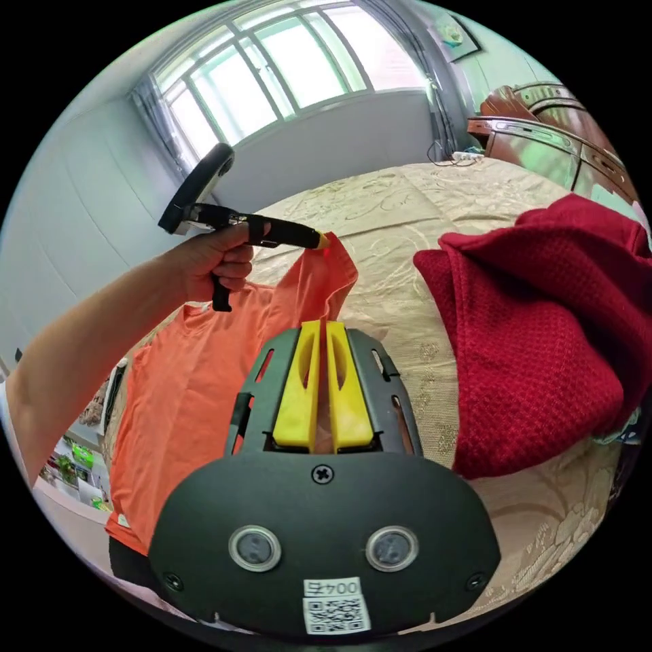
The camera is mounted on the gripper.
lens-to-surface at (422, 237) distance: 354 millimetres.
lens-to-surface at (431, 330) distance: 241 millimetres.
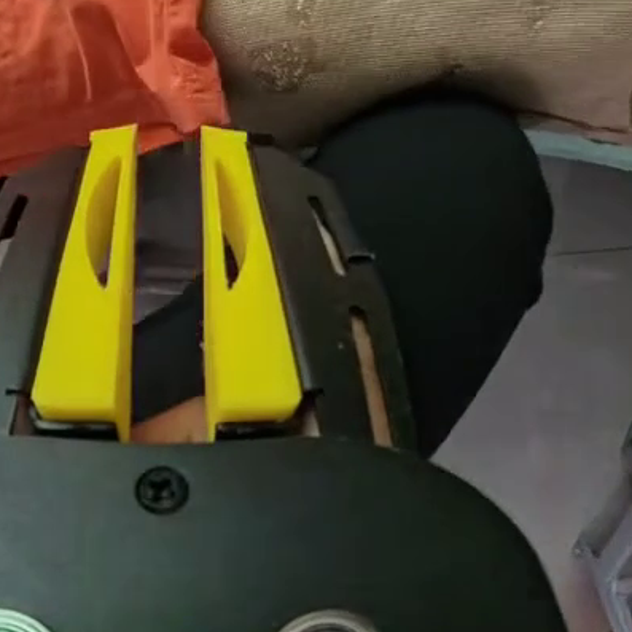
lens-to-surface at (460, 167) distance: 209 millimetres.
lens-to-surface at (330, 104) distance: 242 millimetres.
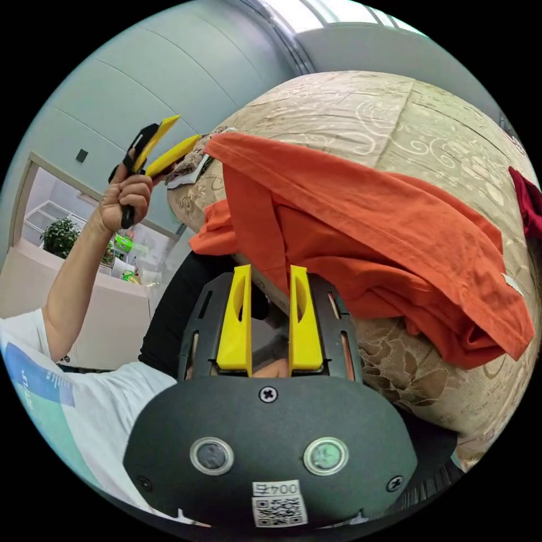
lens-to-surface at (394, 307) distance: 153 millimetres.
lens-to-surface at (396, 318) distance: 169 millimetres.
